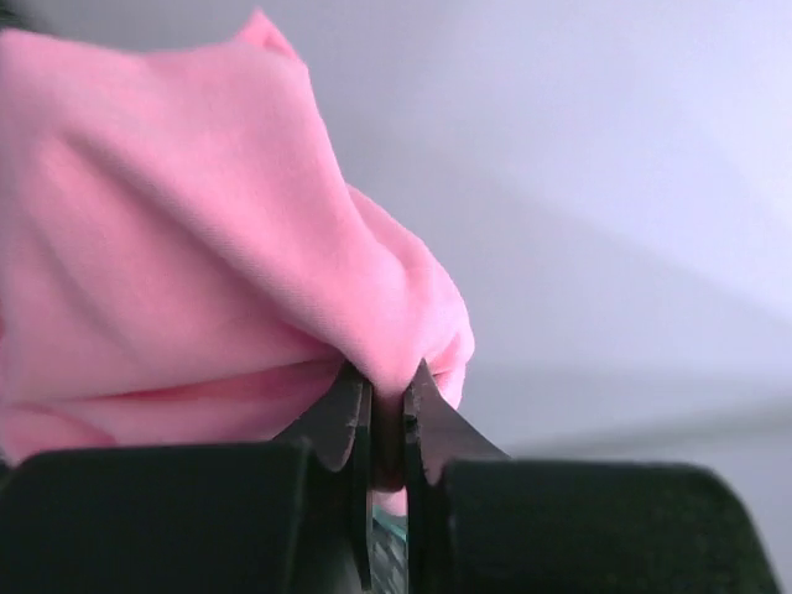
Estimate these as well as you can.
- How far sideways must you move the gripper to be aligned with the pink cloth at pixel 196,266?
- Just about 4.9 cm left.
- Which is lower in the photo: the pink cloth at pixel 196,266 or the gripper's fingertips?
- The gripper's fingertips are lower in the photo.
